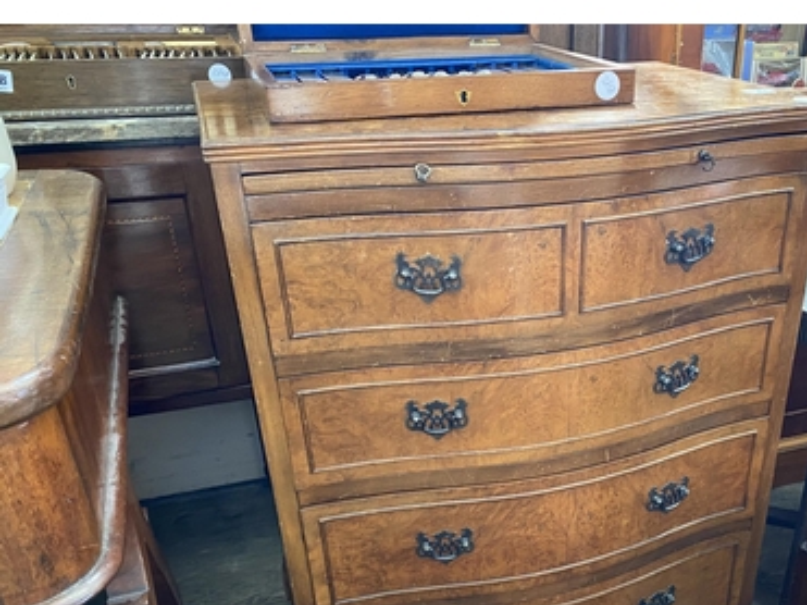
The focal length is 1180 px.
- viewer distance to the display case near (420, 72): 107 centimeters
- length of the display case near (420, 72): 35 centimeters
